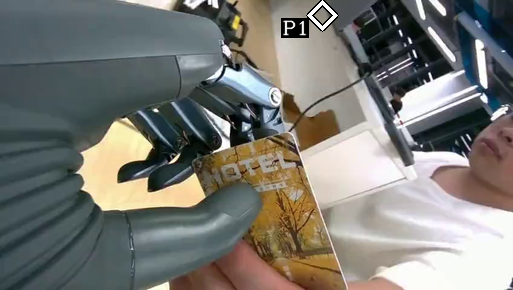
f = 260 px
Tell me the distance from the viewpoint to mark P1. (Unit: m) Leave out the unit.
0.888

